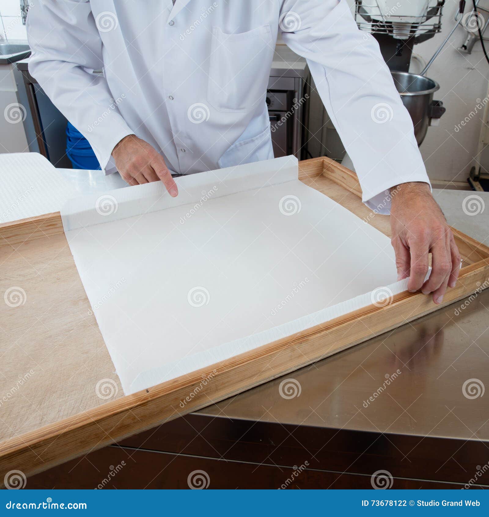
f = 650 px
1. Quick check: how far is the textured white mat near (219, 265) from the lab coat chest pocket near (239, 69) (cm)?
About 40.2 cm
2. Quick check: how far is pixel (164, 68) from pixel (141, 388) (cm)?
About 62.1 cm
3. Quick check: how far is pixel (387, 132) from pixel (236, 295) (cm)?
About 34.1 cm
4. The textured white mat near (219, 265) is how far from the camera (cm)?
About 96.4 cm
